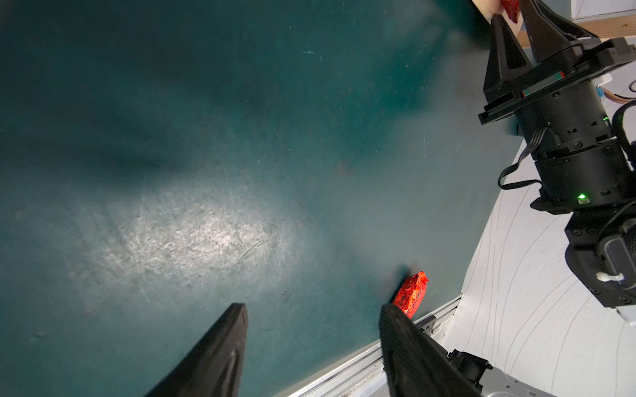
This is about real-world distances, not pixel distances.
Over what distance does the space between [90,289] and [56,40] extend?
11.4 centimetres

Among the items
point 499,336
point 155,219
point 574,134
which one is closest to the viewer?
point 155,219

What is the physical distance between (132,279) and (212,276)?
0.046 m

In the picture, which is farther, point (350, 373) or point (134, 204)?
point (350, 373)

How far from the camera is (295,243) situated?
202 mm

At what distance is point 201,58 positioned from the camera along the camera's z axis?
0.395ft

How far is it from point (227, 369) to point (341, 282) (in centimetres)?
20.0

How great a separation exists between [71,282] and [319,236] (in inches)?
6.55

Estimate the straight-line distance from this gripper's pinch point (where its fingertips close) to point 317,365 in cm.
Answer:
25.5

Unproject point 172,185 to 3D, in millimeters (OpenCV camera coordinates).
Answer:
(-83, -3, 130)

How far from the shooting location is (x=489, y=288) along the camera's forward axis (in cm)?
64.0

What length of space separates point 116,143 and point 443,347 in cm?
93.1

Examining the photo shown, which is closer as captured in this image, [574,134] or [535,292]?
[574,134]

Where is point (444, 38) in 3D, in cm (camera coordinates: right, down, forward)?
(14.2, -15.7, 24.3)

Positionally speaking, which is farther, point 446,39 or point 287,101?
point 446,39

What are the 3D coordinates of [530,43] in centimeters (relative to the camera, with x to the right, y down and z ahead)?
(20.7, -13.3, 21.2)

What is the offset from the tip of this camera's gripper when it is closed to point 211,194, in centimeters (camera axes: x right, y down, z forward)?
(-6.7, -4.9, 5.0)

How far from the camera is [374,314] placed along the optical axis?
13.76 inches

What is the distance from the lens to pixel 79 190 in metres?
0.107

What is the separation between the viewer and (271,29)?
13.7 cm

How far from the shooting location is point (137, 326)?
142 mm

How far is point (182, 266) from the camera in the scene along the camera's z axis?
0.484ft

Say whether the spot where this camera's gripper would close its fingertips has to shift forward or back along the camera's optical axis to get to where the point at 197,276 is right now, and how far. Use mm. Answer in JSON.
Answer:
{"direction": "forward", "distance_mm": 61}

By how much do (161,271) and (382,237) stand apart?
23.9 centimetres

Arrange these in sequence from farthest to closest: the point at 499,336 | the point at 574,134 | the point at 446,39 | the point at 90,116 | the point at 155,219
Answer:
the point at 499,336 → the point at 446,39 → the point at 574,134 → the point at 155,219 → the point at 90,116

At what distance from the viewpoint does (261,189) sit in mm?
165

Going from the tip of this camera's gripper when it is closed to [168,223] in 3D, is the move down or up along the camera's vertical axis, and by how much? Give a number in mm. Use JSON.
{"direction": "up", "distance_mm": 33}
